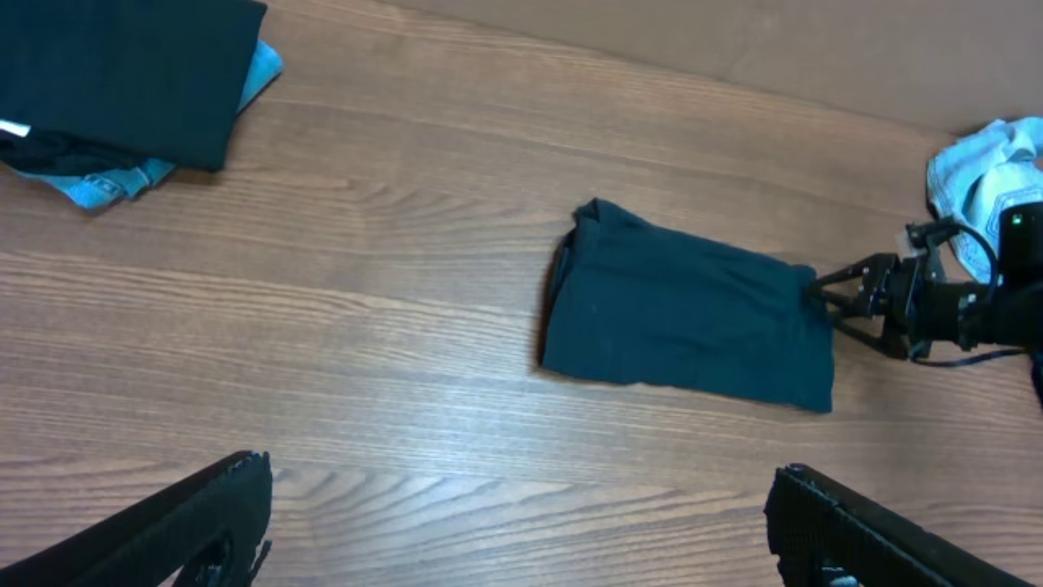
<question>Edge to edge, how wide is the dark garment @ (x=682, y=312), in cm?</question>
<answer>16.8 cm</answer>
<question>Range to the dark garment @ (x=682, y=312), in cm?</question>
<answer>56.7 cm</answer>
